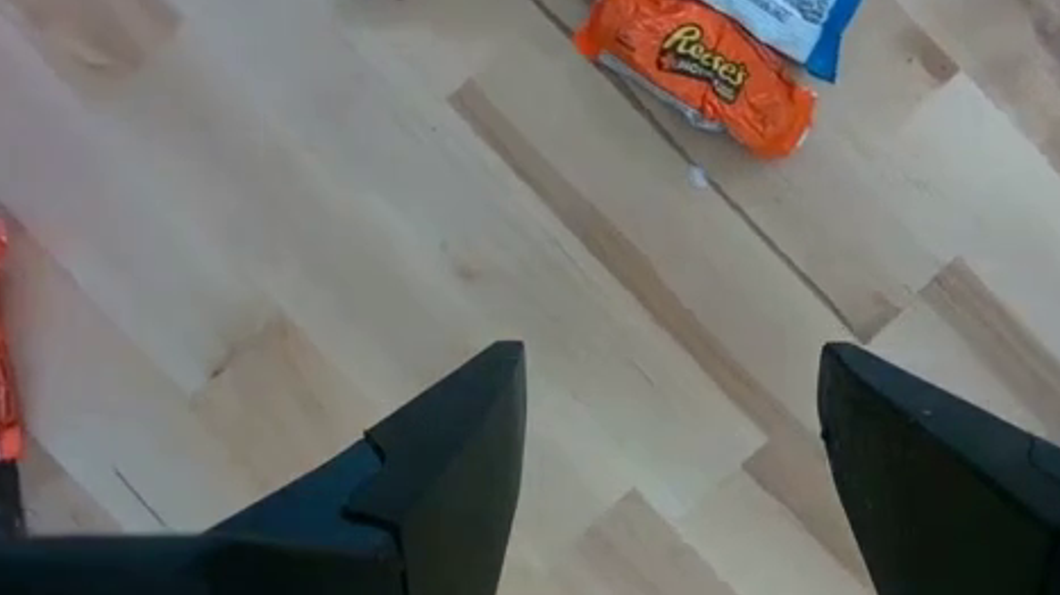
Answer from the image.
max dimension of the orange-wrapped candy bar at [654, 35]: 3 inches
camera-to-orange-wrapped candy bar at [654, 35] distance: 9 inches
